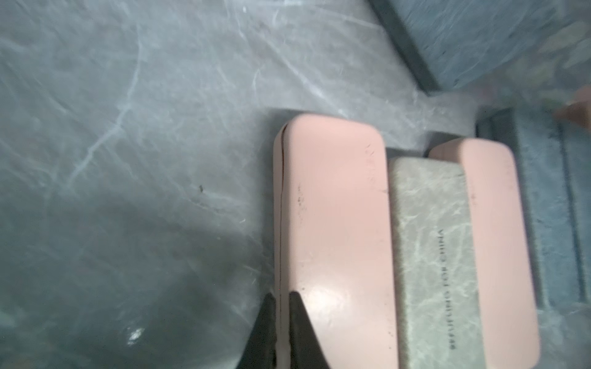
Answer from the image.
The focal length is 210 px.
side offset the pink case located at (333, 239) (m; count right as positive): +0.03
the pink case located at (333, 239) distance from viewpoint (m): 0.12
